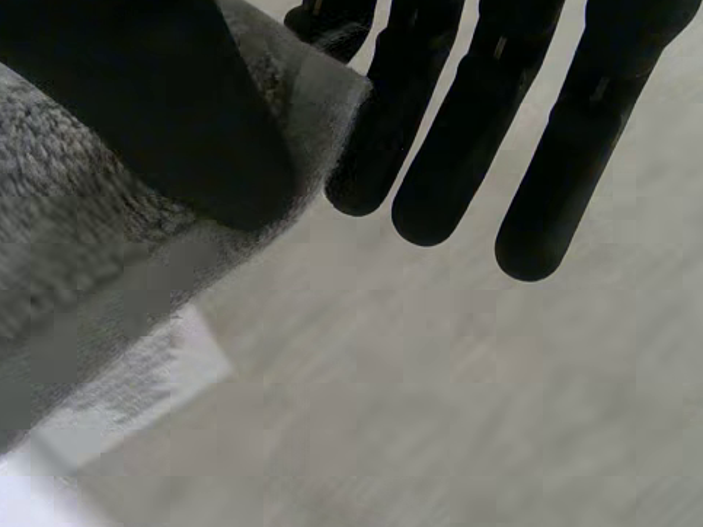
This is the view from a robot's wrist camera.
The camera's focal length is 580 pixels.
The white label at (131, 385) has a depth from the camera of 56.5 cm.
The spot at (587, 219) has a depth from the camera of 54.5 cm.
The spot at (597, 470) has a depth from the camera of 51.5 cm.
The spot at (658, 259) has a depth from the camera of 53.4 cm.
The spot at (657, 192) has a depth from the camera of 54.1 cm.
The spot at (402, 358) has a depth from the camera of 54.4 cm.
